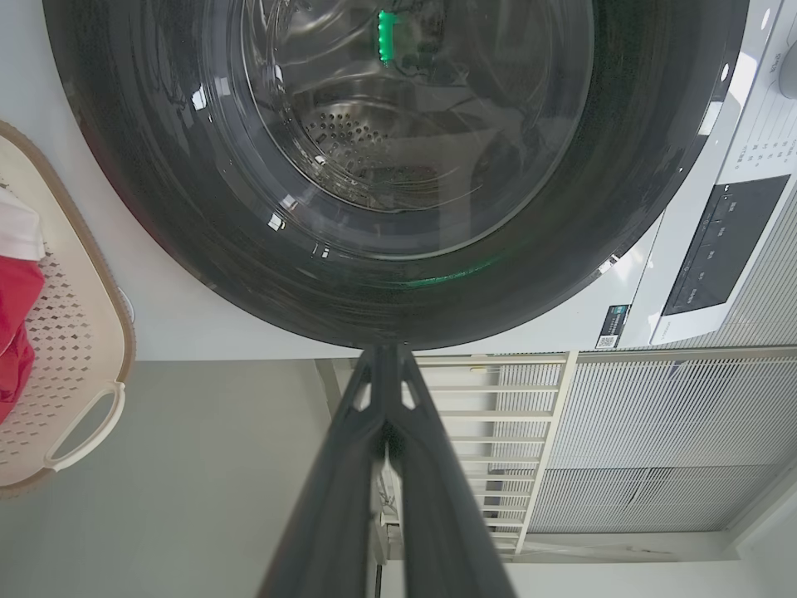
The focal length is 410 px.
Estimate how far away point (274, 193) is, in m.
0.391
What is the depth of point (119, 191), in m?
0.343
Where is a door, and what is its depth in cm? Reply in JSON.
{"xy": [187, 208], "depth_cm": 34.8}
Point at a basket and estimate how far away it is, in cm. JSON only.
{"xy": [95, 274], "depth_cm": 42.6}
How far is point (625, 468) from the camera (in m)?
2.053
